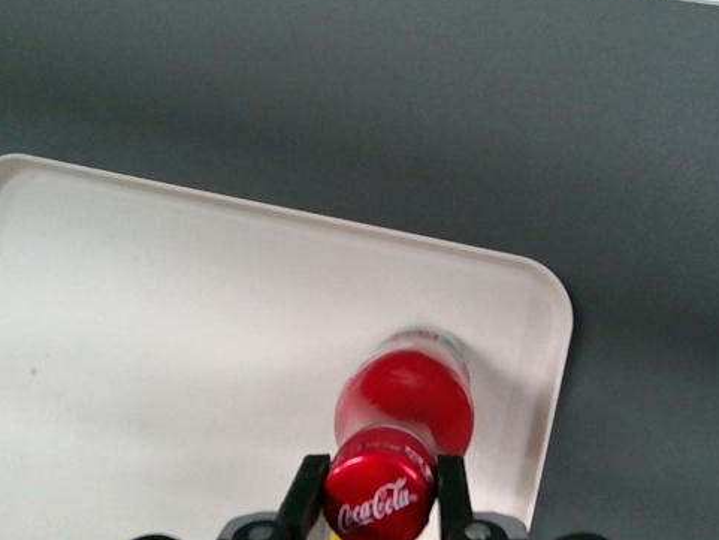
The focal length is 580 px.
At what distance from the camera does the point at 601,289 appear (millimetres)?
309 millimetres
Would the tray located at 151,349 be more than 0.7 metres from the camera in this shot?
No
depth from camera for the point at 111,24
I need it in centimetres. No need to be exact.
39 centimetres
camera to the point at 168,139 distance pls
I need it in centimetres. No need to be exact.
37 centimetres
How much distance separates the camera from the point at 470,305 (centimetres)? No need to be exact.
32 centimetres
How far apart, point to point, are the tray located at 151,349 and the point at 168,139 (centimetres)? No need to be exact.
13 centimetres
